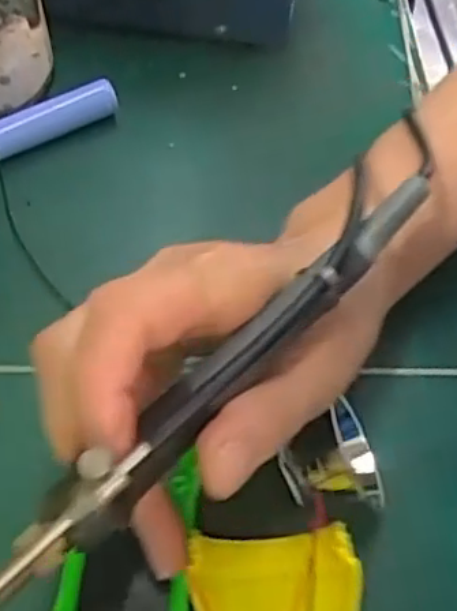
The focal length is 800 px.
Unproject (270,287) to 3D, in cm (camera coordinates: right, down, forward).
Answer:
(1.2, -0.6, 23.8)

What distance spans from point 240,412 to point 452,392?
0.13 m

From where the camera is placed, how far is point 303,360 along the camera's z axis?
0.801 feet

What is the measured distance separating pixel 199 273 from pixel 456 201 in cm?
12.2

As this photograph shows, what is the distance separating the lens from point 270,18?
40.4cm

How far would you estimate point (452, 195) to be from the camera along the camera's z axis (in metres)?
0.30

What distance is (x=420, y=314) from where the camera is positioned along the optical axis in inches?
13.44

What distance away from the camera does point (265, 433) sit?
0.22 meters

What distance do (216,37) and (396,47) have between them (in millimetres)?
98

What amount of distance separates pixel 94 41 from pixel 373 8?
157 mm

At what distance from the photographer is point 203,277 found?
0.23 metres

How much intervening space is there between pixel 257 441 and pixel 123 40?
0.892 feet

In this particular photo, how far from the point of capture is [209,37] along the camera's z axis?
0.42 metres

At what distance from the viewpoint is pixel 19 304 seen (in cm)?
33.7

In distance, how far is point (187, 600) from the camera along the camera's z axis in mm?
257

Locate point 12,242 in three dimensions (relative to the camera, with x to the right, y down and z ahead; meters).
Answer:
(-0.097, -0.029, 0.350)

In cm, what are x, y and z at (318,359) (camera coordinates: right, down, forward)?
(2.7, 1.6, 24.9)
